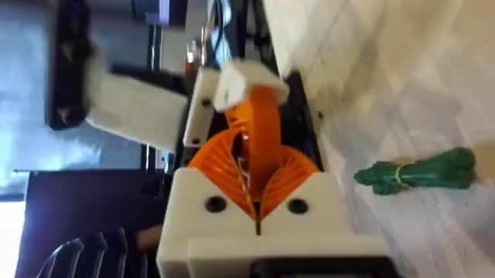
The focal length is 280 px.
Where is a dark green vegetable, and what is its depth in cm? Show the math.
Pixel: (418, 174)
Endpoints: (353, 177), (474, 167)
Apparent span = √((474 − 353)² + (177 − 167)²) = 121 px
True span ≈ 9.7 cm
Distance from the camera = focal length × true span ÷ apparent span = 280 × 9.7 ÷ 121 = 22.4 cm
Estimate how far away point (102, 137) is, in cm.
220.5
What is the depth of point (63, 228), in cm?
147.4
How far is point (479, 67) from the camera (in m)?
0.202
